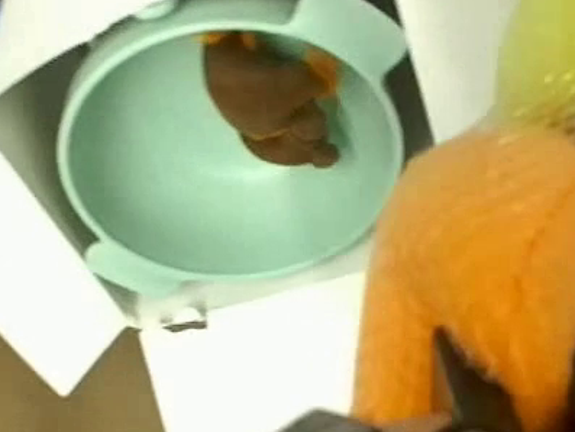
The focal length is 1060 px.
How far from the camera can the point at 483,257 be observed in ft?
0.507

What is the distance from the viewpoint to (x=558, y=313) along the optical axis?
14.8 cm

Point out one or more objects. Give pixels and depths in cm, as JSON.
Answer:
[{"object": "mint bowl", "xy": [162, 190], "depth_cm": 41.0}, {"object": "orange fabric", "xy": [503, 232], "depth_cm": 15.6}]

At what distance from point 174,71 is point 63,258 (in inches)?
3.17

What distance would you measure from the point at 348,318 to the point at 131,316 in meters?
0.087

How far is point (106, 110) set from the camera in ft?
1.236

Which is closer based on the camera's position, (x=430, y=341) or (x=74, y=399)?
(x=430, y=341)

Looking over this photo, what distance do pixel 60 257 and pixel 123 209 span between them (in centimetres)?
2.9

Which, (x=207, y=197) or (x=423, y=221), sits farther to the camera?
(x=207, y=197)

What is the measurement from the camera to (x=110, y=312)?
1.381 ft

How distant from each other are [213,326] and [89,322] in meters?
0.049

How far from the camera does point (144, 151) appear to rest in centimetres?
40.3

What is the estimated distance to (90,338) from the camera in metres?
0.416

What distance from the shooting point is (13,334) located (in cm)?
39.1

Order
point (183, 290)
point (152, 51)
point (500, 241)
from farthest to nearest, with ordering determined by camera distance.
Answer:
point (183, 290) > point (152, 51) > point (500, 241)

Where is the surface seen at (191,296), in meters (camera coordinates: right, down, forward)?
(-0.038, 0.032, 0.424)

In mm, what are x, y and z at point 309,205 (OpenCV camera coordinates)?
(8, -4, 407)

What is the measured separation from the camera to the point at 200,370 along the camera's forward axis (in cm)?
42.9
